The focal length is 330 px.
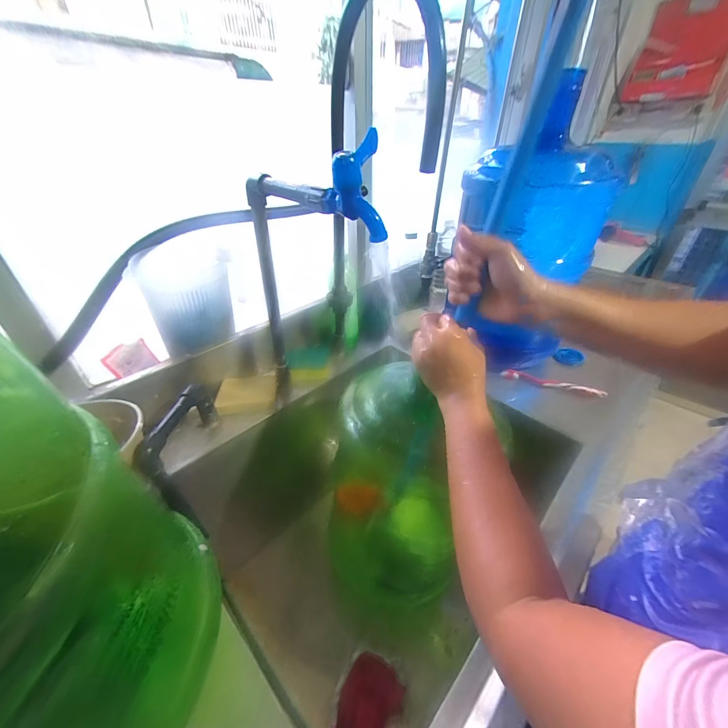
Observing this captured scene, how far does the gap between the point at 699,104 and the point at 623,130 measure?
0.23m

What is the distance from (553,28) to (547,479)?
1.34 meters

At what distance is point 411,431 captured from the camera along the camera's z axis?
426 millimetres

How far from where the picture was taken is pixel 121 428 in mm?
480

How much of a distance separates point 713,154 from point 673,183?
0.14 metres

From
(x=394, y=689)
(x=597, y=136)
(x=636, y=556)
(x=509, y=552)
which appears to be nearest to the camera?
(x=636, y=556)

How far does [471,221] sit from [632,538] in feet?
1.81

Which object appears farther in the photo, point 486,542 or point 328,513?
point 328,513

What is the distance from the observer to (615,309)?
345 millimetres

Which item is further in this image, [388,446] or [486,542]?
[388,446]

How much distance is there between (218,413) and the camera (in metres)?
0.57

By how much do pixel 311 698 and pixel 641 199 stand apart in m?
2.08

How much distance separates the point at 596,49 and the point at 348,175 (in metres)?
1.59

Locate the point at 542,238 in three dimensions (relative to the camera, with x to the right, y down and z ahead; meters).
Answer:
(0.334, -0.234, 0.613)

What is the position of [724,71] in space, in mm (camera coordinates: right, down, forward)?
(1346, -1094, 1227)

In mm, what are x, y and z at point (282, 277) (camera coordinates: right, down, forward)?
(-190, -200, 762)

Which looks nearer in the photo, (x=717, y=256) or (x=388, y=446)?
(x=388, y=446)

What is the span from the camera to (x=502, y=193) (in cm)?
55.6

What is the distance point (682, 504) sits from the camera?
0.633 ft

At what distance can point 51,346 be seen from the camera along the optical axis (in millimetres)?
536

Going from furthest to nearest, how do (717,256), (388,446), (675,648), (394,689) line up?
(717,256)
(394,689)
(388,446)
(675,648)

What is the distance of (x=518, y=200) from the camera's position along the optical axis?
568 mm

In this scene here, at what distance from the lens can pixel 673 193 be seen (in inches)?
56.73
